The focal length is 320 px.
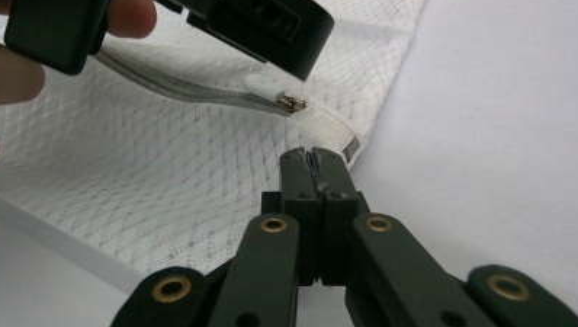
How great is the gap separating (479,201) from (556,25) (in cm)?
13.6

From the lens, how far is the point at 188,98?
0.531 ft

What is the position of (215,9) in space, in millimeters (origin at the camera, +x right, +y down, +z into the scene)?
(-21, -43, 89)

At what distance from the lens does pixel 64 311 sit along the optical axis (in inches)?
4.56

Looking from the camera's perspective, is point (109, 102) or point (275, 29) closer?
point (275, 29)

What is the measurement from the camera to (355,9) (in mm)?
217

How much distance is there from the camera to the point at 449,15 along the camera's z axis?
0.200m

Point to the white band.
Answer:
[331,132]

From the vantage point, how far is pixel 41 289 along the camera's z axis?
122 mm

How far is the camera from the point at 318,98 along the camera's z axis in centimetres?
16.1

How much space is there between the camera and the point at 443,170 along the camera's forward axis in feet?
0.433

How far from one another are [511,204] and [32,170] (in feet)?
0.743

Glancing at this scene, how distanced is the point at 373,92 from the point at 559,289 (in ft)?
0.359

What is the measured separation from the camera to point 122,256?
12.4 centimetres

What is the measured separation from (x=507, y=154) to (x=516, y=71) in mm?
58

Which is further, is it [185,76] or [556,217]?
[185,76]

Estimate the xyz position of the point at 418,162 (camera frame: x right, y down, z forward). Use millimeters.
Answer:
(56, -1, 136)

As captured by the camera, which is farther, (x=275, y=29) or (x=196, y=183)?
(x=196, y=183)
